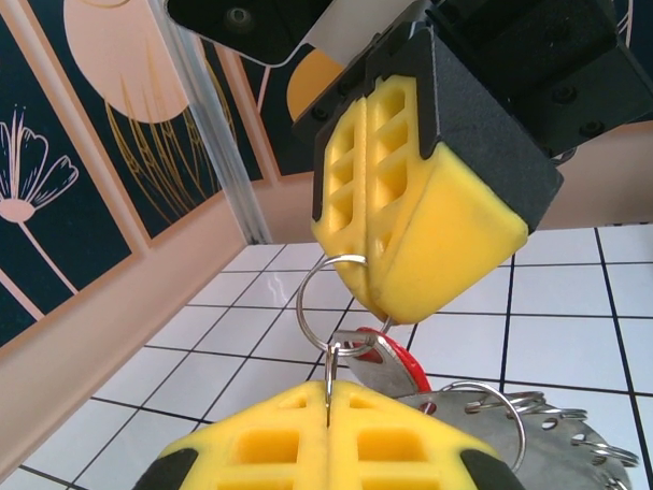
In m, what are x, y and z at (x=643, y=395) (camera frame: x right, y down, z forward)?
(0.260, 0.124, 0.347)

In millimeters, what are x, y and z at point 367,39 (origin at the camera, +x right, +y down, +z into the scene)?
(14, -73, 150)

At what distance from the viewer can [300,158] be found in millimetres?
806

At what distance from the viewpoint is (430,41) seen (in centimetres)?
10.7

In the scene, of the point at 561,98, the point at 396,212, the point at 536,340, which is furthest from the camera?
the point at 536,340

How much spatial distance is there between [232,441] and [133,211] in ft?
2.256

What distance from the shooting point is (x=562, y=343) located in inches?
16.46

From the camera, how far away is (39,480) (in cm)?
44.8

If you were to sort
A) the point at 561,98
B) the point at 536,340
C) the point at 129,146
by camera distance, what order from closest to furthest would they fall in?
the point at 561,98, the point at 536,340, the point at 129,146

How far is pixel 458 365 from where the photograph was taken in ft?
1.411

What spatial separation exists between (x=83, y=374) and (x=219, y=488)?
0.644 meters

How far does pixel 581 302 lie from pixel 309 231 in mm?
531

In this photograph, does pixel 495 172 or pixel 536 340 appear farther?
pixel 536 340

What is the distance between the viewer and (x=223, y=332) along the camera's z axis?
0.604m

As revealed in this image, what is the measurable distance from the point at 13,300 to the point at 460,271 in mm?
600

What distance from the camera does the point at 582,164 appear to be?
62.0 cm

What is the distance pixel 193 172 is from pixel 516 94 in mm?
741

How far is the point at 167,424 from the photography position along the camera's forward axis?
0.470 m

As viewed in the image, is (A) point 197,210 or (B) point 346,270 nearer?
(B) point 346,270

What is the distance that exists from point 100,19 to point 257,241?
0.481 meters

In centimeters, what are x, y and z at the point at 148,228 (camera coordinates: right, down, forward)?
(-29.7, -2.8, 70.6)

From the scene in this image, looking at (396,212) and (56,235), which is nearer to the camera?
(396,212)

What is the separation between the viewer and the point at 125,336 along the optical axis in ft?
2.146
